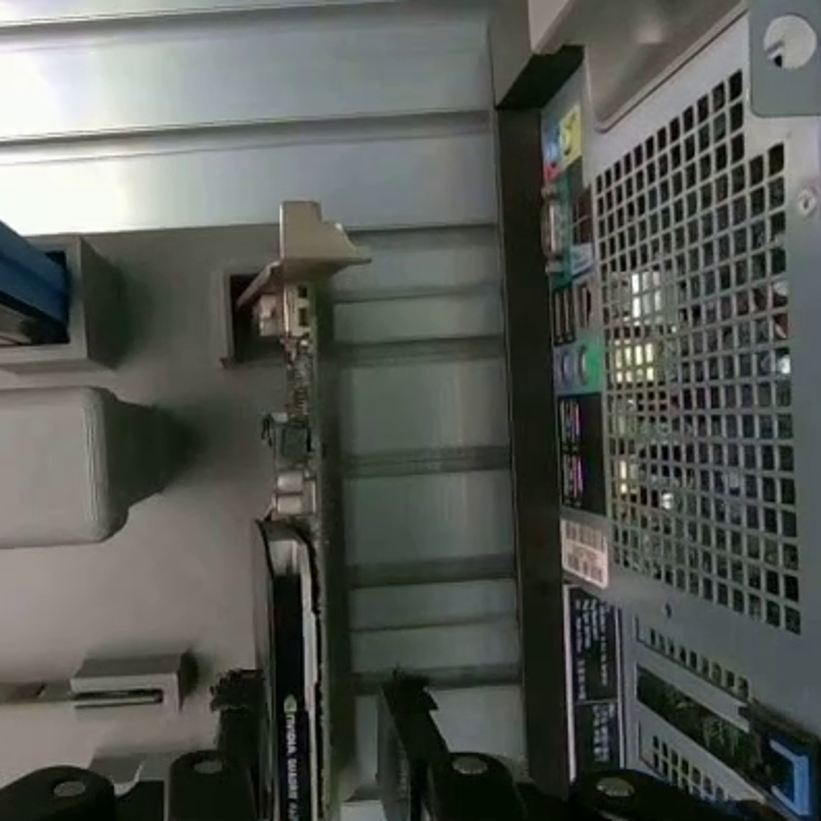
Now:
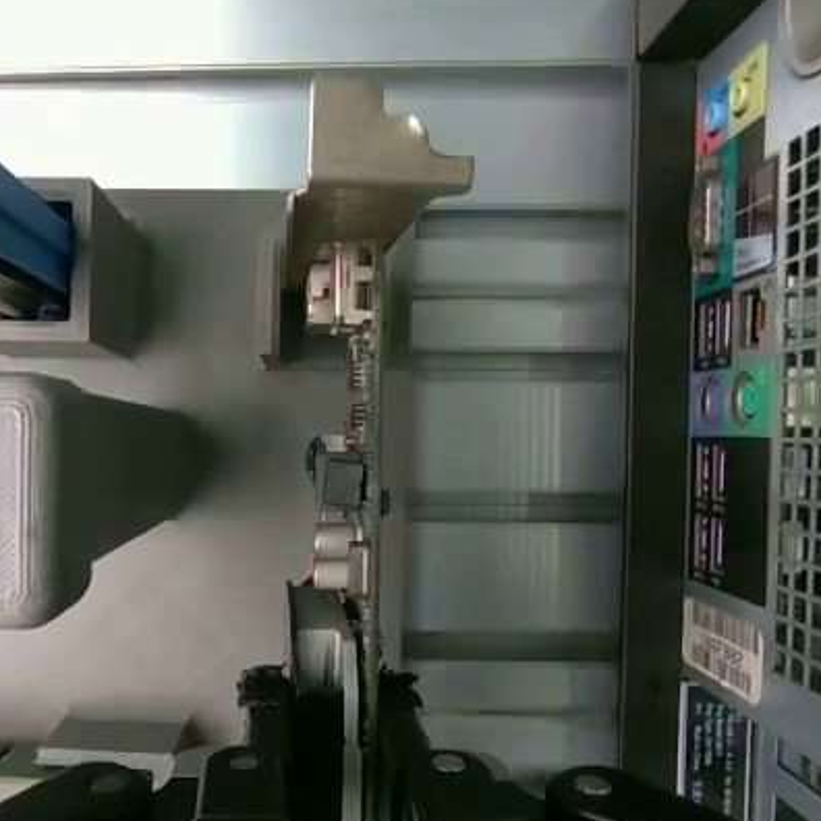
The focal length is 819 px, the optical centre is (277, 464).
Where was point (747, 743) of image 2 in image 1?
[616, 628]
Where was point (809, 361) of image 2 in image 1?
[627, 334]
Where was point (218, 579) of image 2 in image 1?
[200, 538]
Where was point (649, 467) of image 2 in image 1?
[527, 422]
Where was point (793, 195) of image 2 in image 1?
[600, 216]
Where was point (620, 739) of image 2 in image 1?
[522, 634]
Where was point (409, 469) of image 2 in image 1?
[343, 437]
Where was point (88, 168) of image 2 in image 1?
[67, 217]
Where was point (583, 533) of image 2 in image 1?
[483, 477]
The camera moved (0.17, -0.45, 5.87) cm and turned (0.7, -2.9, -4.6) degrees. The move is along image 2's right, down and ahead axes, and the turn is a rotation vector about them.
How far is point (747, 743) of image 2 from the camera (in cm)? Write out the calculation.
Match in image 1: (616, 628)
Lens distortion: small
Without the rotation = (616, 628) rotated by (-0.7, 2.9, 4.6) degrees = (651, 671)
Parallax in x = 651 - 747 = -96 px
Pixels from centre = 651 - 277 = 374 px
Depth = (focal length * move right - pixels from centre * move ahead) / parallax = (819 * 0.17 - 374 * 5.87) / (-96) = (139.23 - 2195.38) / (-96) = -2056.15 / (-96) = 21.4 cm
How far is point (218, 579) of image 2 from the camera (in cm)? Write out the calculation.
Match in image 1: (200, 538)
Lens distortion: small
Without the rotation = (200, 538) rotated by (-0.7, 2.9, 4.6) degrees = (235, 543)
Parallax in y = 543 - 579 = -36 px
Pixels from centre = 543 - 464 = 79 px
Depth = (focal length * move down - pixels from centre * move ahead) / parallax = (819 * (-0.45) - 79 * 5.87) / (-36) = (-368.55 - 463.73) / (-36) = -832.28 / (-36) = 23.1 cm
